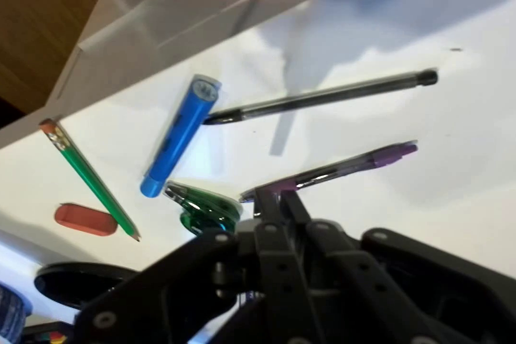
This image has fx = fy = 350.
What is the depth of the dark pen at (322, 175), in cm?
26.9
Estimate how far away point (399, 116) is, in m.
0.226
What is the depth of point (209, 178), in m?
0.289
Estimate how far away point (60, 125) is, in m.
0.252
